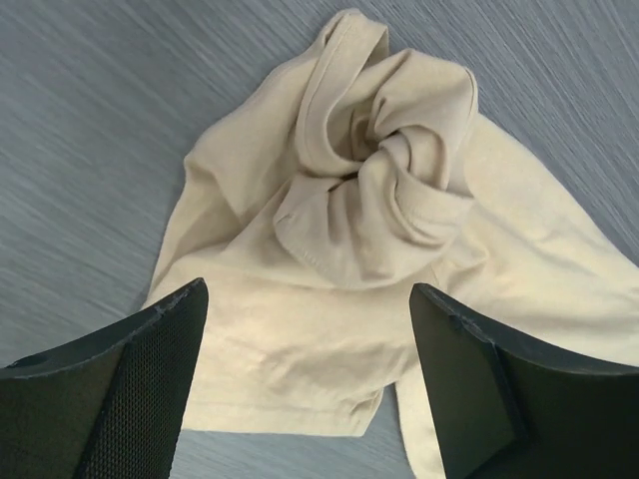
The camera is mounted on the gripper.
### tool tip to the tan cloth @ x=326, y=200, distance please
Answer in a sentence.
The distance from the fingertips to the tan cloth is 2.7 in.

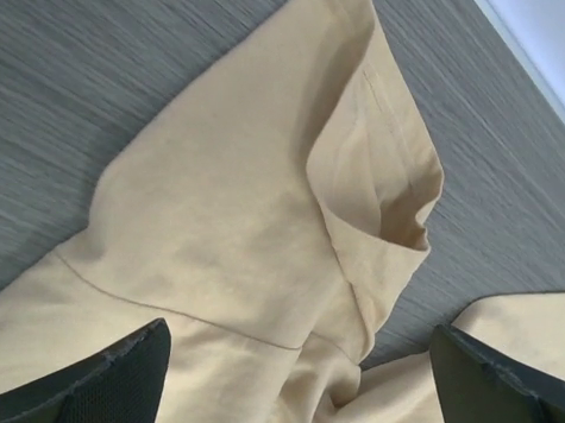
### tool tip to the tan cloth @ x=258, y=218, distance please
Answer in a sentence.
The distance from the fingertips to the tan cloth is 3.9 in.

